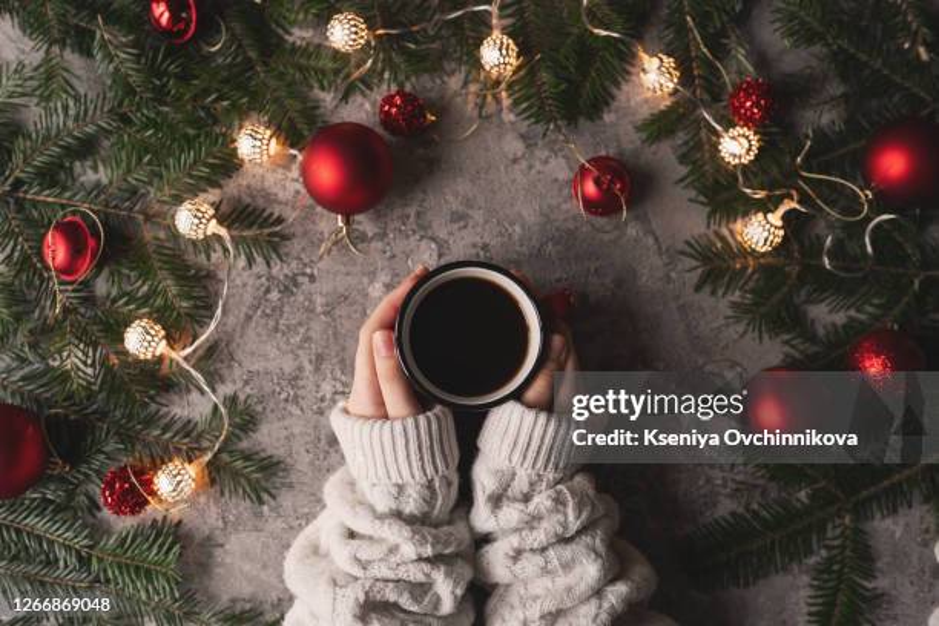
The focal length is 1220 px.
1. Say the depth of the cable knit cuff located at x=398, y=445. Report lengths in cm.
72.8 cm
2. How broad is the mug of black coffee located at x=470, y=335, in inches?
3.4 in
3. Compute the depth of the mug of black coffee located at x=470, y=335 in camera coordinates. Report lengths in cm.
72.3 cm
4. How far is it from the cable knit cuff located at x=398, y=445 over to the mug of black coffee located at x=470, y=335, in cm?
7.9 cm
